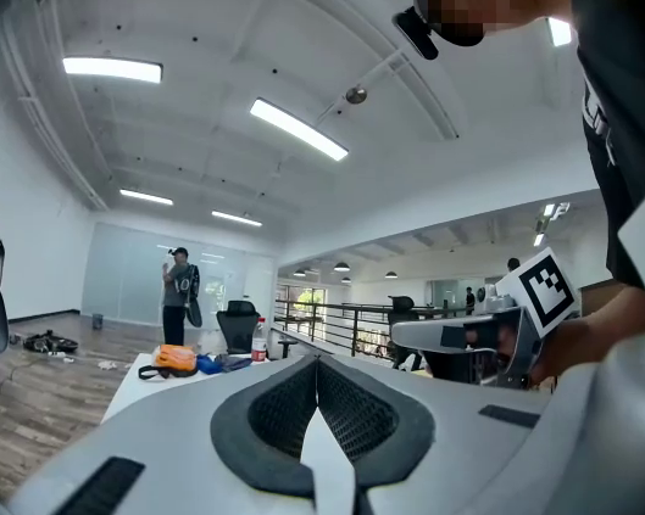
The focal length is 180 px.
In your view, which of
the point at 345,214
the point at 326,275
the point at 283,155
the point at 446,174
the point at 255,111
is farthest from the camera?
the point at 326,275

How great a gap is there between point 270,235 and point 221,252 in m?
1.649

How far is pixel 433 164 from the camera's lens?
2427 millimetres

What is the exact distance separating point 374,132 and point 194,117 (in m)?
2.987

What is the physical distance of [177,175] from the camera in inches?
135.30

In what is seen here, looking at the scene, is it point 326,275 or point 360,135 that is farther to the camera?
point 326,275

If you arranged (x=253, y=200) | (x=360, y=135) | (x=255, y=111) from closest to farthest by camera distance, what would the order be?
1. (x=255, y=111)
2. (x=360, y=135)
3. (x=253, y=200)

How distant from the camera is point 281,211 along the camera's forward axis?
511.8cm

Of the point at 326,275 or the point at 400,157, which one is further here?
the point at 326,275

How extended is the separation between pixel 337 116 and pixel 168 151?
3.452 meters

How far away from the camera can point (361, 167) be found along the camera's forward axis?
3474 millimetres

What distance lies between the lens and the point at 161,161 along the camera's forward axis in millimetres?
3077

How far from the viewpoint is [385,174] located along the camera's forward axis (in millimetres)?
3116

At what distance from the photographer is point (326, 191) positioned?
4.462 m

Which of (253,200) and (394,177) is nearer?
(394,177)

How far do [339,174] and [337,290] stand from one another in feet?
11.988

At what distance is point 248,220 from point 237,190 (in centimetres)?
89.0

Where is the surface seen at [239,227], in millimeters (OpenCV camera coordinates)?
(-2531, -949, 5287)

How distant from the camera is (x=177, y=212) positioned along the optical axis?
4.188 m

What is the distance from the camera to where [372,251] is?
553.2cm

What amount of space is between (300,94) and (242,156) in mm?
1837

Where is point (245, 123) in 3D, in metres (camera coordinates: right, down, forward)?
(-1.246, -2.228, 2.514)

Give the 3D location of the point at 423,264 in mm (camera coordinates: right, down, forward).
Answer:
(3216, 217, 5433)
